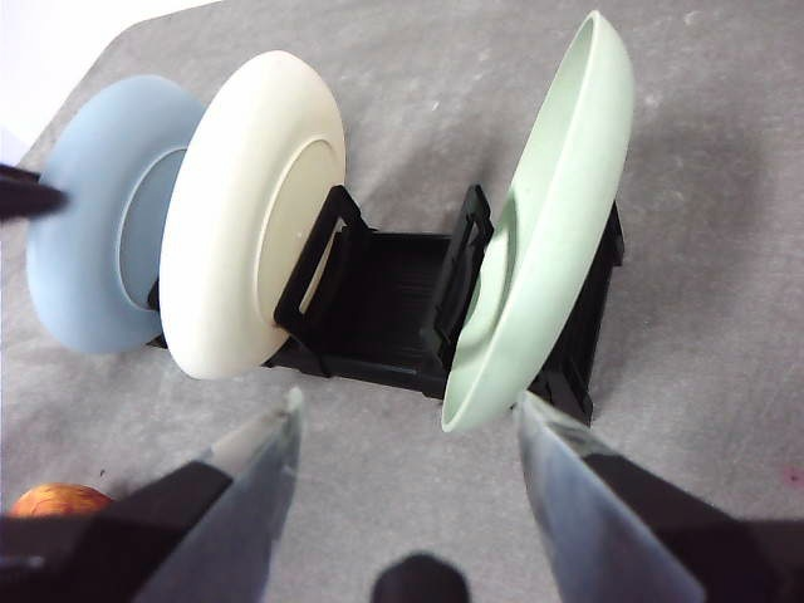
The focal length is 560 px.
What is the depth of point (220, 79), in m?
0.679
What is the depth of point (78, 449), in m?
0.457
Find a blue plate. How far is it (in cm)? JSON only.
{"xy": [116, 157], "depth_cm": 33.4}
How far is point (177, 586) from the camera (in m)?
0.074
